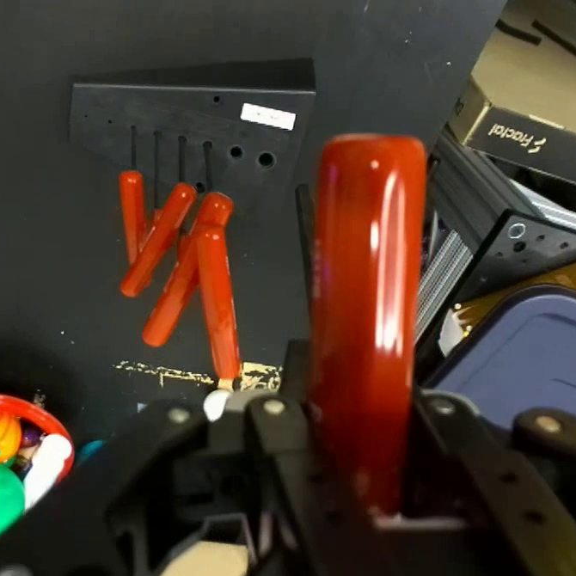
- Along the camera's axes, how far is it from the orange-red key at (180, 200) to the red-orange handle at (133, 213) in each of left/right, up/down and forward/back? In mm, please. A rough figure will do. Use signs: + is right and down and forward. Return JSON.
- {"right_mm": -29, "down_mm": 4, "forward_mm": 23}
- relative to the orange-red key at (180, 200), is the red-orange T-handle hex key at (370, 200) left or right in the picture? Return JSON.
- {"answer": "right"}
- Would a 30 millimeters gap between the fingers be too small for the red-orange T-handle hex key at (370, 200)? Return JSON.
- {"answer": false}
- The orange-red key at (180, 200) stays put; to reach it, must the red-orange T-handle hex key at (370, 200) move farther from the camera or closer to it? Return JSON.
- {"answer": "farther"}
